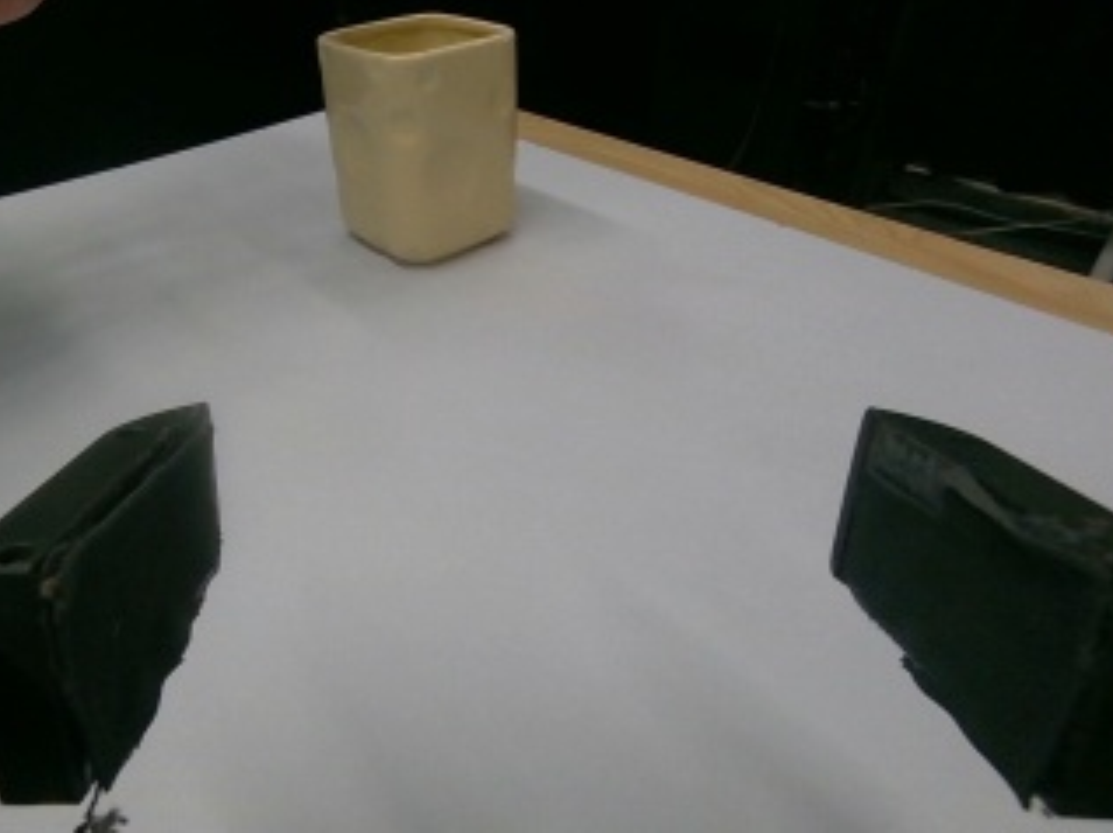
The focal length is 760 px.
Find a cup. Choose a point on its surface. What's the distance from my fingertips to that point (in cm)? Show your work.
Where the fingertips would meet: at (510, 456), depth ≈ 11.2 cm
Cup: at (418, 71), depth ≈ 35.1 cm
Ahead = object depth - fingertip depth = 35.1 - 11.2 = 23.9 cm
Right of the fingertips ≈ -2.4 cm
Down from the fingertips ≈ -16.4 cm
Distance = sqrt(ahead^2 + right^2 + down^2) = sqrt(23.9^2 + (-2.4)^2 + (-16.4)^2) = 29.1 cm
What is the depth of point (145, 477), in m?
0.08
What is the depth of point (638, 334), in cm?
35.6
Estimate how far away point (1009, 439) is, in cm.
28.5
